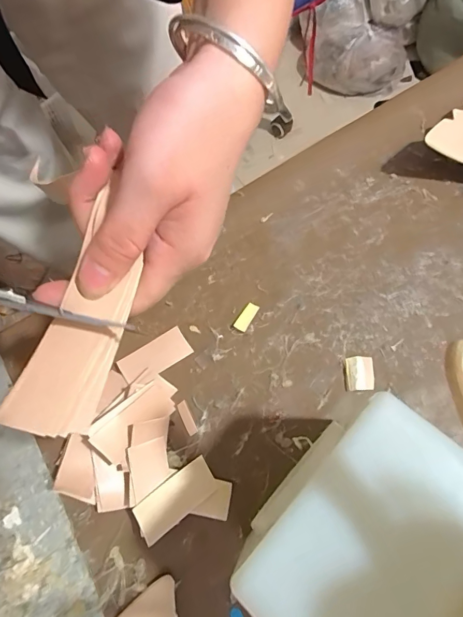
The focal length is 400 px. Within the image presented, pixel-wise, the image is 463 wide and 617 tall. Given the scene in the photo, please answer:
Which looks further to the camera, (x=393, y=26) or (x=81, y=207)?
(x=393, y=26)

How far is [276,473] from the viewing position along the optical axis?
0.259 metres

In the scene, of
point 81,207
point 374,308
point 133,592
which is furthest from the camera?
point 374,308

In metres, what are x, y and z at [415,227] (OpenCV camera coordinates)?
(0.146, -0.064, 0.318)

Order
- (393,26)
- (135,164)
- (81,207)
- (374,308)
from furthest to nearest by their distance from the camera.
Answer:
(393,26)
(374,308)
(81,207)
(135,164)

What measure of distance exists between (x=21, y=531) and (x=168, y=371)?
0.448 feet

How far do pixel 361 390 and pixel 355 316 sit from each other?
0.177 ft

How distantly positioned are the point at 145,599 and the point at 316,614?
14.6 centimetres

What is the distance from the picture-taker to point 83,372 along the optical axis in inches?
6.93

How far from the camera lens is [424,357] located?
0.916ft

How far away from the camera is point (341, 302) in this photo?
0.299 m

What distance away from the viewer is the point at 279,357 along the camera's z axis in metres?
0.287

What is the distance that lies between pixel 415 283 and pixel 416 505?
0.193 meters

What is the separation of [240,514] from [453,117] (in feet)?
1.109

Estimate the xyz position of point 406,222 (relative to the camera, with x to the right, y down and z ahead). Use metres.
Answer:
(0.140, -0.068, 0.321)

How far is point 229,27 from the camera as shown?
0.168 m

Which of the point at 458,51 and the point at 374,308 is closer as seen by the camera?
the point at 374,308

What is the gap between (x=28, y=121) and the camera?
53.5cm

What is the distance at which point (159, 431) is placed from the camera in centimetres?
25.8

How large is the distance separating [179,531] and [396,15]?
151.0cm

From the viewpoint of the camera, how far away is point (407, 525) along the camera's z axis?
0.464 feet

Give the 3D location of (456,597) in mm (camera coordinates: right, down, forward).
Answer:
(69, 89, 124)

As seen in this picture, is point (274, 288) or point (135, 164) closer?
point (135, 164)
